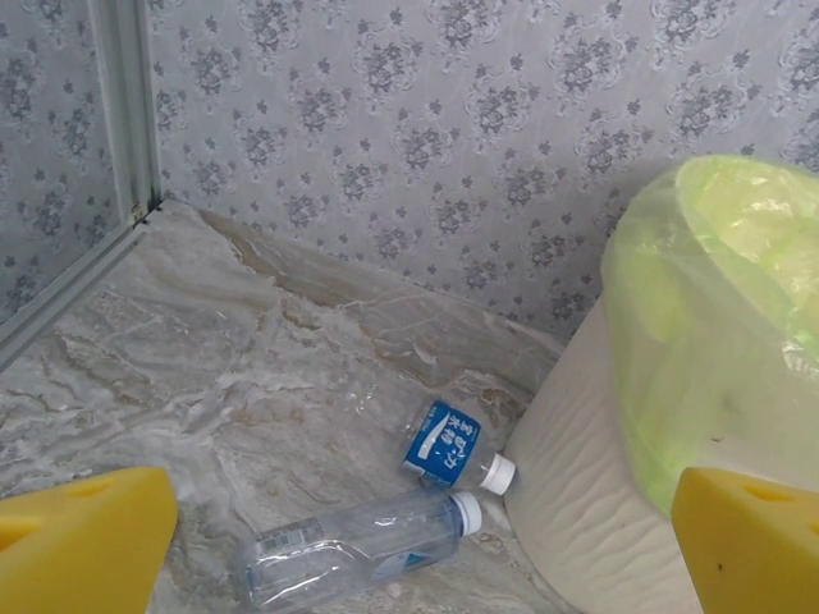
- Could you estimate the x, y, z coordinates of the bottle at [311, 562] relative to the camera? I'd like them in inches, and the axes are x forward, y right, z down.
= (13.1, -2.7, 6.7)
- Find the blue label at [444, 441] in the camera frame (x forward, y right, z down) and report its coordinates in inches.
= (16.1, 0.9, 4.3)
